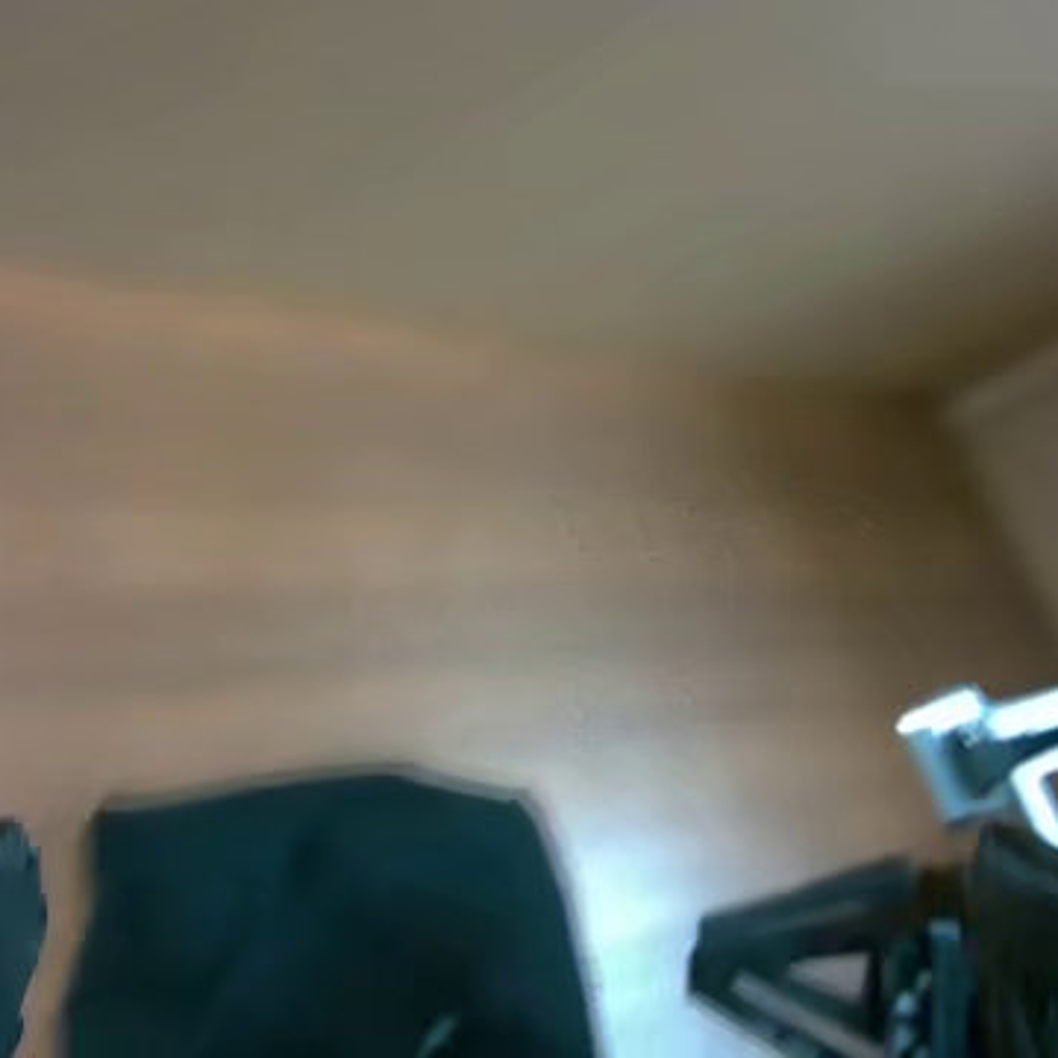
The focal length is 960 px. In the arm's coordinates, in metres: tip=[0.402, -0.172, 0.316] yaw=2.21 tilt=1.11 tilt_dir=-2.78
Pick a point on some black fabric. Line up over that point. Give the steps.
Black fabric: pixel (327, 921)
Where the gripper would land: below the picture
Gap right in the picture ≈ 0.099 m
Gap up in the picture ≈ 0.059 m
Picture right, in the arm's axes = (cos(yaw), sin(yaw)) = (cos(2.21), sin(2.21)) = (-0.597, 0.803)
Picture up, in the arm's axes = (-sin(yaw), cos(yaw)) = (-0.803, -0.597)
Move = gap right × picture right + gap up × picture up = 0.099 × (-0.597, 0.803) + 0.059 × (-0.803, -0.597) = (-0.106, 0.044) m
New position = tip + move = (0.402, -0.172) + (-0.106, 0.044) = (0.296, -0.128) m
Length of the move = √((-0.106)² + 0.044²) = 0.115 m
Lined up before moving (within 0.02 m)? 0.115 ≥ 0.02, so no
